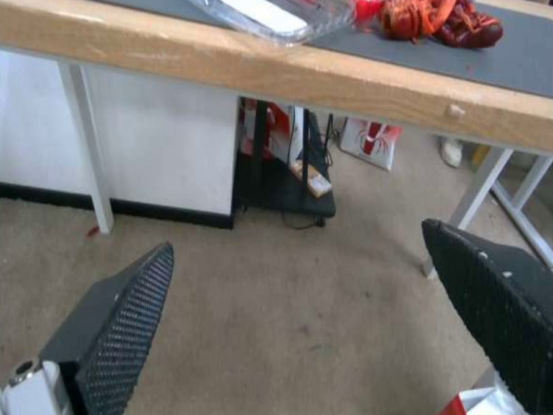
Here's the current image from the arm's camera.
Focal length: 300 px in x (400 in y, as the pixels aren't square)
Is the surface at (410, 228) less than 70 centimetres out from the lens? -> no
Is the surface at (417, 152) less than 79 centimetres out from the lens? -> no
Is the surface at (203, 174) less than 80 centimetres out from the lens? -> no
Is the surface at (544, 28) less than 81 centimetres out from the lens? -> yes
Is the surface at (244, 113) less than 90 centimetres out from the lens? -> no
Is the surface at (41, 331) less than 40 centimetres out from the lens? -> no
